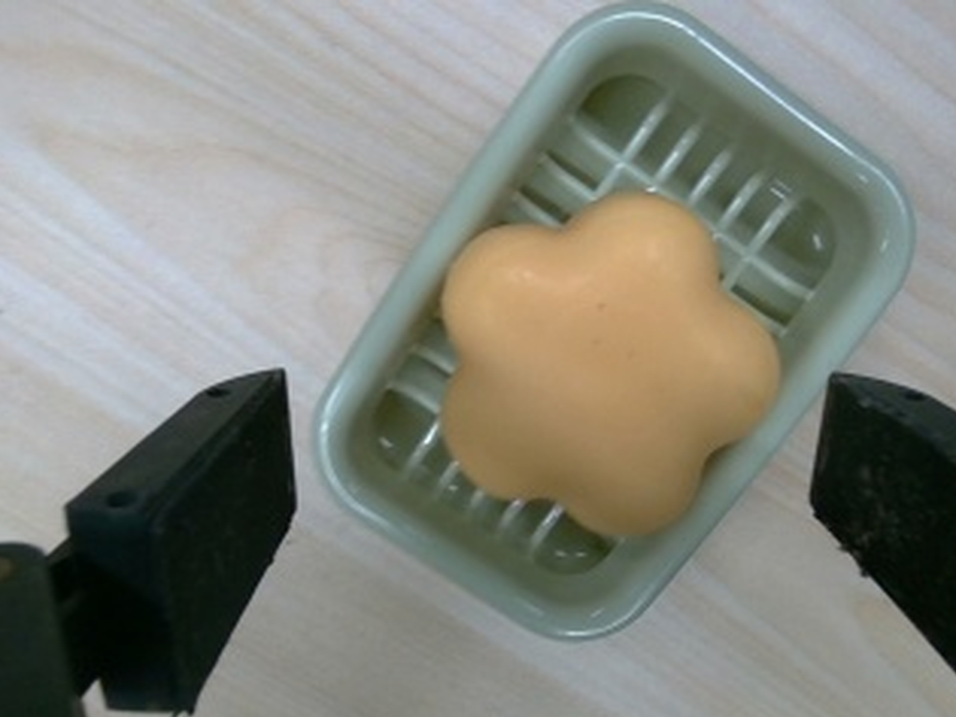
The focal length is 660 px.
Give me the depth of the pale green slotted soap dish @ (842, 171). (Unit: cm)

13.4 centimetres

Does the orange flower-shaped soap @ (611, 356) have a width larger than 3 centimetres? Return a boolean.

true

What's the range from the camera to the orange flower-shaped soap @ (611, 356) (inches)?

4.5 inches

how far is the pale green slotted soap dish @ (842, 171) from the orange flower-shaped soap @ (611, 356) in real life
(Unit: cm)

6.7 centimetres

